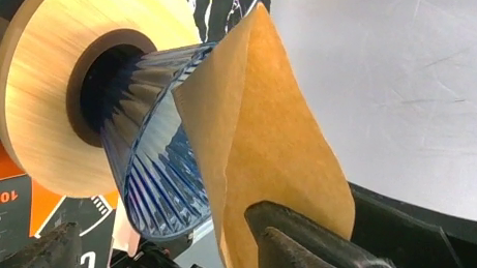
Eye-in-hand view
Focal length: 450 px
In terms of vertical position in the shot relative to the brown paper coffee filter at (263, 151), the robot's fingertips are further down.
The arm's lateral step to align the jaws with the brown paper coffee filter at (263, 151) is 31 millimetres to the right.
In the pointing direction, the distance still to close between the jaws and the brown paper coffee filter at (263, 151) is 16 millimetres.
